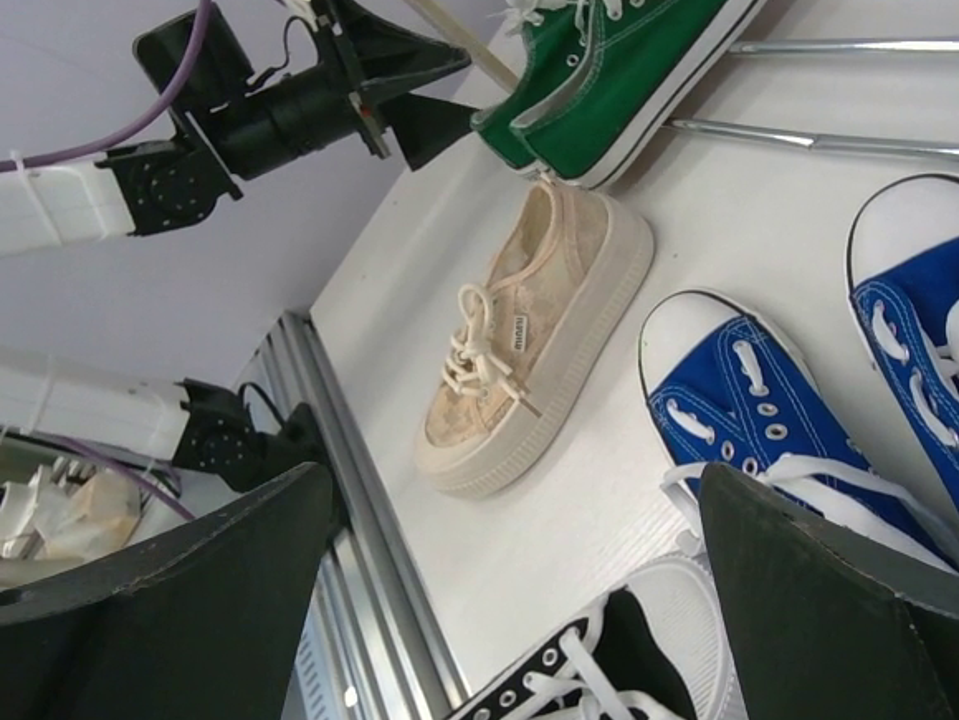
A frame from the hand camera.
Drawing a vertical divider line midway between the green sneaker located at 655,38 and the blue sneaker located at 953,270, which side of it is the green sneaker located at 655,38 on, right or left?
a) right b) left
Answer: b)
Consider two statements: the blue sneaker located at 953,270 is to the right of the green sneaker located at 655,38, and the blue sneaker located at 953,270 is to the left of the green sneaker located at 655,38. Which statement holds, the second claim or the first claim?
a) the second claim b) the first claim
Answer: b)
If rows were numbered upward starting from the bottom edge, which of the beige sneaker located at 567,273 or the green sneaker located at 655,38 would be in a higher-numbered row?
a) the beige sneaker b) the green sneaker
Answer: b)
If the picture were flipped upside down, would the blue sneaker located at 953,270 be above the green sneaker located at 655,38?
a) yes b) no
Answer: a)
